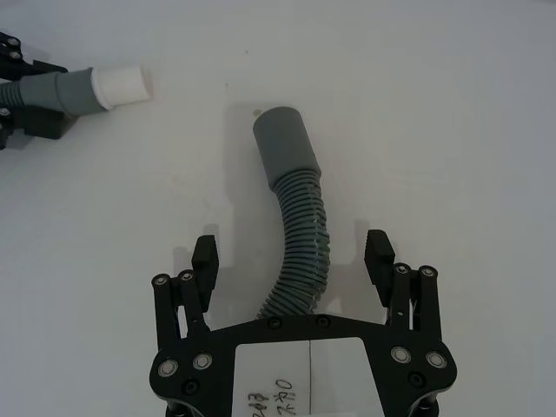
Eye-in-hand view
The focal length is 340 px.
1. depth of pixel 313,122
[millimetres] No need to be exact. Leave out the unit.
180
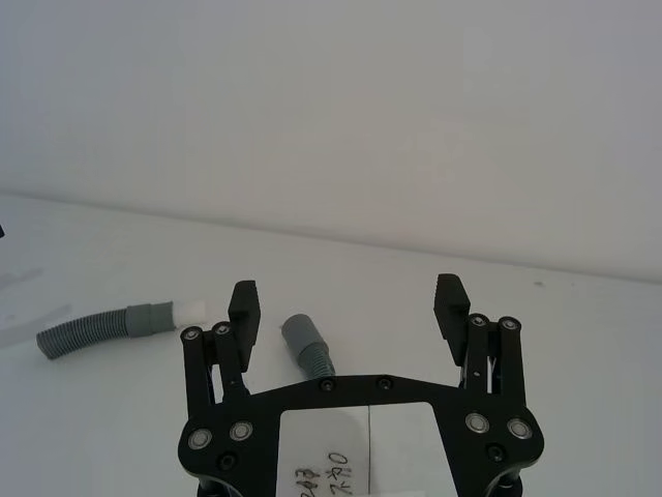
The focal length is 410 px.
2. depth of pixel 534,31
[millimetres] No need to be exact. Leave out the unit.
327
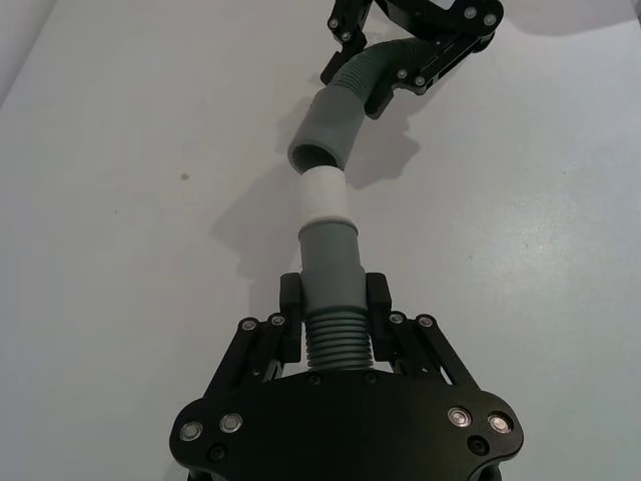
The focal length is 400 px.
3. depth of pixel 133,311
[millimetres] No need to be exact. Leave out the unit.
203
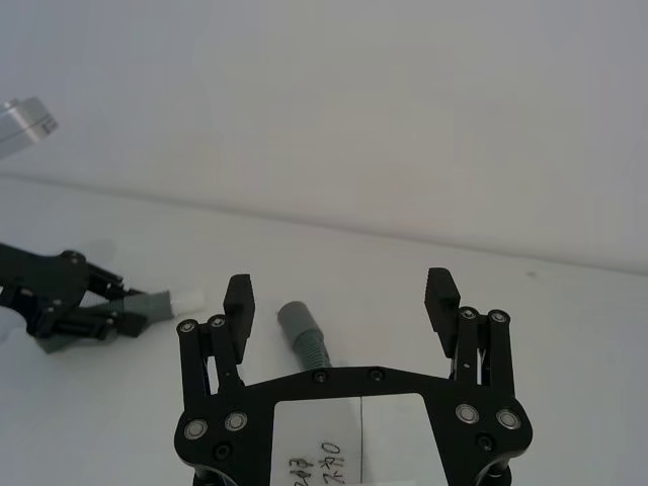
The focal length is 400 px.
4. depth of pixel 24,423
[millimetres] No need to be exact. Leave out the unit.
259
